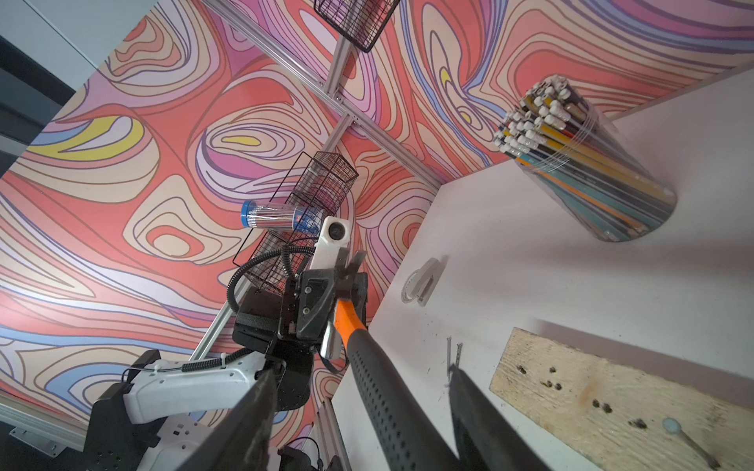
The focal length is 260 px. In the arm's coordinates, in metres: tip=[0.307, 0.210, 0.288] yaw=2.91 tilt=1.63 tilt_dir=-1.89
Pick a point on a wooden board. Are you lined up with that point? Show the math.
Wooden board: pixel (616, 444)
Spot straight below the gripper: (386, 398)
Offset right in the image ≈ 0.017 m
Offset up in the image ≈ 0.069 m (measured in the arm's xy plane; from this camera angle, the point appears below the landing spot)
Image right, in the arm's axes = (cos(yaw), sin(yaw)) = (cos(2.91), sin(2.91)) = (-0.973, 0.230)
Image up, in the arm's axes = (-sin(yaw), cos(yaw)) = (-0.230, -0.973)
Move = offset right · image right + offset up · image up = 0.017 · (-0.973, 0.230) + 0.069 · (-0.230, -0.973) = (-0.032, -0.063) m
New position = tip + move = (0.307, 0.210) + (-0.032, -0.063) = (0.275, 0.147) m
Length of the move = √((-0.032)² + (-0.063)²) = 0.071 m
Lined up (within 0.02 m)? 0.071 ≥ 0.02, so no
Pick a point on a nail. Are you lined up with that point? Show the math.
Nail: pixel (671, 424)
Spot straight below the gripper: (386, 398)
Offset right in the image ≈ 0.054 m
Offset up in the image ≈ 0.062 m (measured in the arm's xy plane; from this camera angle, the point appears below the landing spot)
Image right, in the arm's axes = (cos(yaw), sin(yaw)) = (cos(2.91), sin(2.91)) = (-0.973, 0.230)
Image up, in the arm's axes = (-sin(yaw), cos(yaw)) = (-0.230, -0.973)
Move = offset right · image right + offset up · image up = 0.054 · (-0.973, 0.230) + 0.062 · (-0.230, -0.973) = (-0.067, -0.048) m
New position = tip + move = (0.307, 0.210) + (-0.067, -0.048) = (0.240, 0.162) m
Length of the move = √((-0.067)² + (-0.048)²) = 0.082 m
Lined up (within 0.02 m)? 0.082 ≥ 0.02, so no
